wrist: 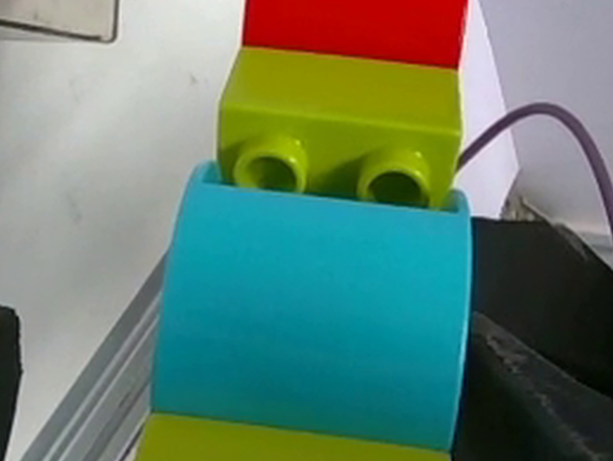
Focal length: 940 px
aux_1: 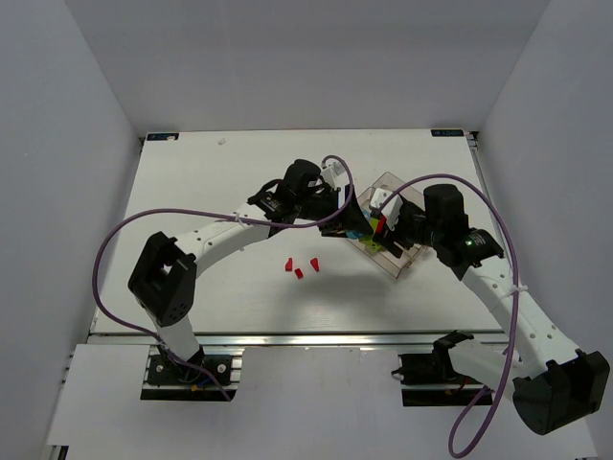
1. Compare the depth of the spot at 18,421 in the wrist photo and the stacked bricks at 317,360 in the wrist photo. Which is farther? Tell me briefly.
The more distant is the spot at 18,421 in the wrist photo.
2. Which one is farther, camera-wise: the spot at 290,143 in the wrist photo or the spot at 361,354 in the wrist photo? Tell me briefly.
The spot at 290,143 in the wrist photo is farther.
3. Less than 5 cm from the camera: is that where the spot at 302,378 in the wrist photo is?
no
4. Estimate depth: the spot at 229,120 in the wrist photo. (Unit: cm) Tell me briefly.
12.1 cm or so.
